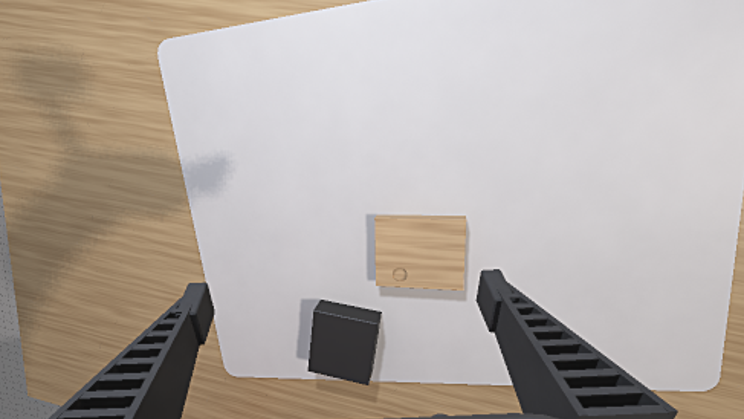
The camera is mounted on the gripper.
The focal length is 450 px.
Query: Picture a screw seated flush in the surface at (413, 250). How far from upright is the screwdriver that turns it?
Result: 0 degrees
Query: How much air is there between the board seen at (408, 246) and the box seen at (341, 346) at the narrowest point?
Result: 0.03 m
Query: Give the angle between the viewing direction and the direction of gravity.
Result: 16 degrees
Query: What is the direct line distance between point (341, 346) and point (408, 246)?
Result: 0.13 m
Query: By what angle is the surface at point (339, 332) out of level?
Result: 0 degrees
